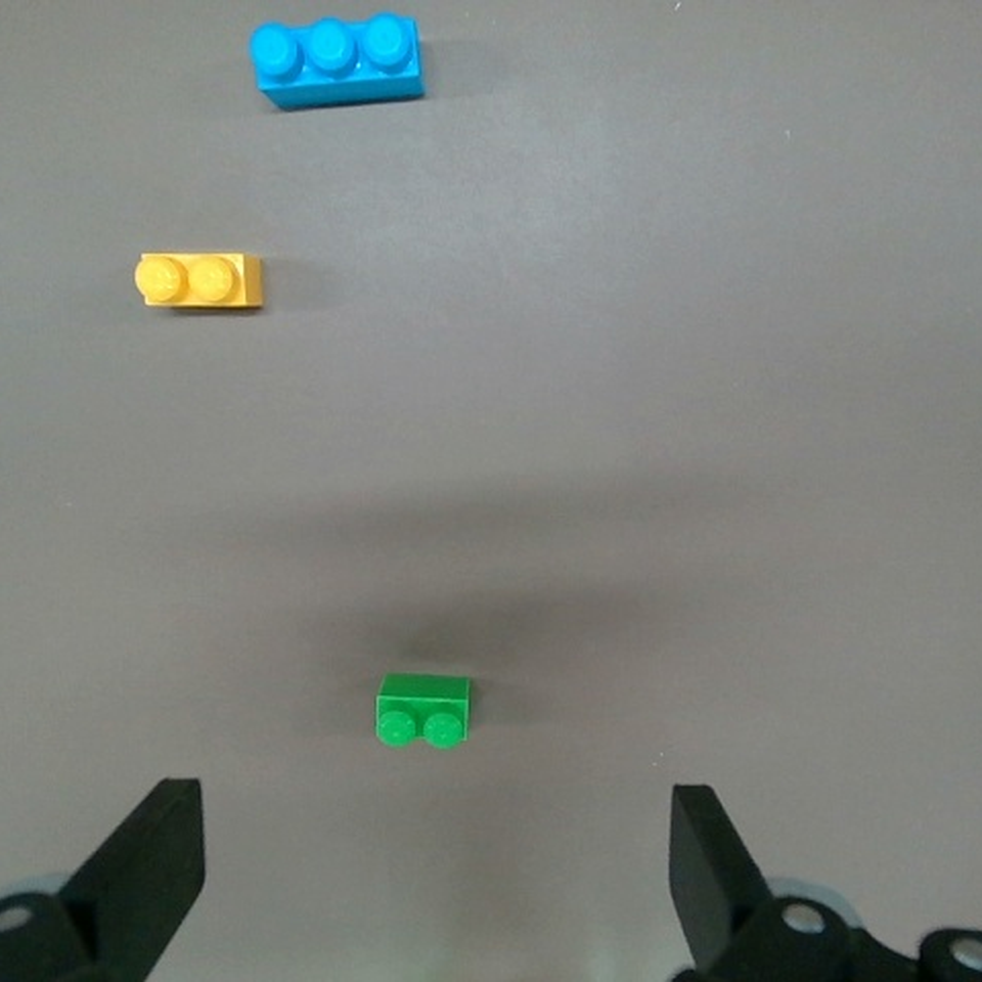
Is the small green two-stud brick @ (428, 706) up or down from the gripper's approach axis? Go down.
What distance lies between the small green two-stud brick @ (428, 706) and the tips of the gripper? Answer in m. Close to 0.382 m.
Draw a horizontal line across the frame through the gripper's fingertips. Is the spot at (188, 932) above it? No.
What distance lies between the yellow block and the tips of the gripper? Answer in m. Close to 0.402 m.
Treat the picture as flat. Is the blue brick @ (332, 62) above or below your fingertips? In the picture, the blue brick @ (332, 62) is above the fingertips.
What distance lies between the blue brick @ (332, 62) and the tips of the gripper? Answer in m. Close to 0.417 m.
